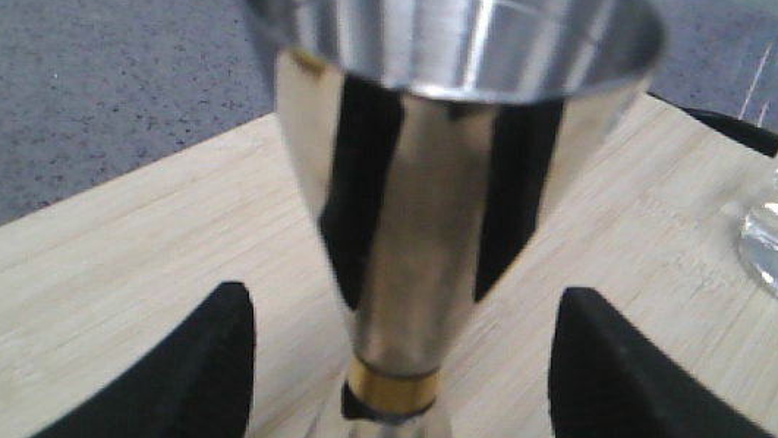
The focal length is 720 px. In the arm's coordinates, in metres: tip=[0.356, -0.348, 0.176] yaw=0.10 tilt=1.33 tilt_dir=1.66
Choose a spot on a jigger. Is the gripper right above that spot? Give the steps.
Jigger: pixel (456, 63)
Going straight down, the gripper lands at: (394, 431)
Error right in the image: about 0.003 m
Error up in the image: about 0.012 m
Image right, in the arm's axes = (cos(yaw), sin(yaw)) = (cos(0.10), sin(0.10)) = (0.995, 0.100)
Image up, in the arm's axes = (-sin(yaw), cos(yaw)) = (-0.100, 0.995)
Move = error right * image right + error up * image up = 0.003 * (0.995, 0.100) + 0.012 * (-0.100, 0.995) = (0.002, 0.012) m
New position = tip + move = (0.356, -0.348) + (0.002, 0.012) = (0.358, -0.336) m
Distance to move = sqrt(0.002^2 + 0.012^2) = 0.012 m
Lined up (within 0.02 m)? 0.012 < 0.02, so yes
